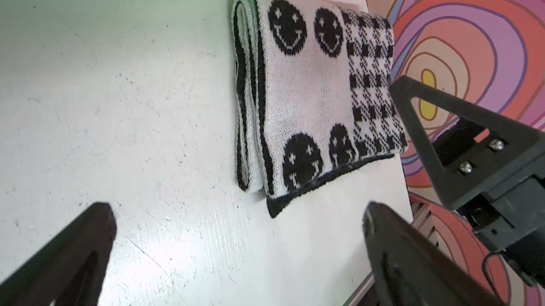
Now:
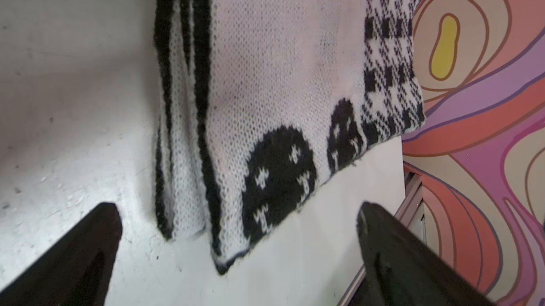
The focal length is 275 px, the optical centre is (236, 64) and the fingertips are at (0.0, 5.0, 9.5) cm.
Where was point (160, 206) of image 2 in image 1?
[240, 175]
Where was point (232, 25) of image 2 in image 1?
[274, 81]
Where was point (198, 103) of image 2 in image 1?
[260, 117]
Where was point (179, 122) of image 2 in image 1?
[250, 128]
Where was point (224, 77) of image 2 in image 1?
[271, 105]
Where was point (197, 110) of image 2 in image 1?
[260, 121]
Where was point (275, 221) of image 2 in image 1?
[300, 182]
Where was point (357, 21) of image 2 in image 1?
[344, 77]
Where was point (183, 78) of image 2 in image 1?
[251, 106]
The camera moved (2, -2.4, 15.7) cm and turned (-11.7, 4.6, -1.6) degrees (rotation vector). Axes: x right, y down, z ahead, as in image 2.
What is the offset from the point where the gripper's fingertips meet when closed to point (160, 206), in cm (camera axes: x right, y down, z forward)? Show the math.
Same point in image 1: (240, 175)
Lens distortion: small
Without the rotation = (240, 175) rotated by (11.7, -4.6, 1.6) degrees = (216, 114)
Disparity in y = 114 - 206 = -92 px
Pixels from centre = 114 - 64 = 50 px
Depth = (focal length * move down - pixels from centre * move ahead) / disparity = (275 * (-2.4) - 50 * 15.7) / (-92) = (-660 - 785) / (-92) = -1445 / (-92) = 15.7 cm
Right of the camera ~ -4.3 cm
Down from the camera ~ 7.6 cm
Offset = (right, down, depth) - fingertips = (-4.3, 7.6, 15.7) - (0.0, 5.0, 9.5) = (-4.3, 2.6, 6.2) cm
Would closing now pinch that exact spot? no
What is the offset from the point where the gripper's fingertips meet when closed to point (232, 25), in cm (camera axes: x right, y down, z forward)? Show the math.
Same point in image 1: (274, 81)
Lens distortion: small, but non-square pixels can throw off triangulation
Estimated depth ~ 13.3 cm
Right of the camera = (x - centre x) * depth / focal length = (232 - 236) * 13.3 / 275 = -0.2 cm
Down from the camera = (y - centre y) * depth / focal length = (25 - 64) * 13.3 / 275 = -1.9 cm
Offset = (right, down, depth) - fingertips = (-0.2, -1.9, 13.3) - (0.0, 5.0, 9.5) = (-0.2, -6.9, 3.8) cm
Would closing now pinch that exact spot? no
